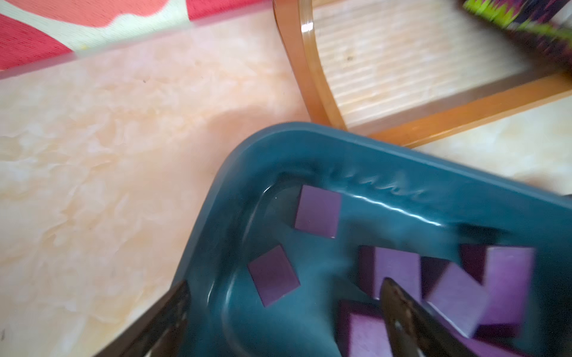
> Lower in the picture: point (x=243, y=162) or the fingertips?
The fingertips.
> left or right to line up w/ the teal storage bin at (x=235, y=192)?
Left.
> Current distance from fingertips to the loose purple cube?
5.3 cm.
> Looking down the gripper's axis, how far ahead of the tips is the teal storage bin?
5.2 cm.
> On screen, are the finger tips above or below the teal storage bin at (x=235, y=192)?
Below.
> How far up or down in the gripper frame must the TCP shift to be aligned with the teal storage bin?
Up 1.8 cm.
